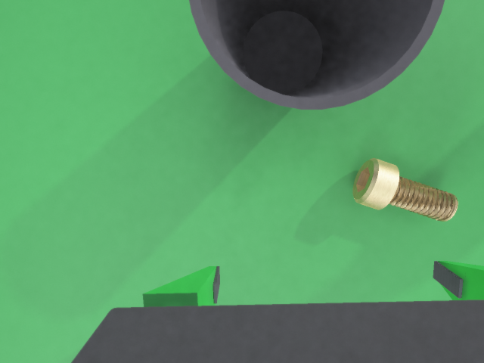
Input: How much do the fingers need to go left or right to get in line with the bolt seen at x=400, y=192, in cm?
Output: Estimate: 4.1 centimeters to the right.
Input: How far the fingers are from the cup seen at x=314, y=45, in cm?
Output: My estimate: 11.2 centimeters.
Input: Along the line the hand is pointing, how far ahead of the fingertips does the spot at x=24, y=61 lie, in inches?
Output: 1.7 inches more.
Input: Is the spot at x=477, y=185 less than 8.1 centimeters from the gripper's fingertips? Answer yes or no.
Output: No.
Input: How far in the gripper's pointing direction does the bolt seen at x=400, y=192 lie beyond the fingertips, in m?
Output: About 0.023 meters along the axis.
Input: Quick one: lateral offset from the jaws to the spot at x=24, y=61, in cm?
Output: About 15.6 centimeters to the left, I think.
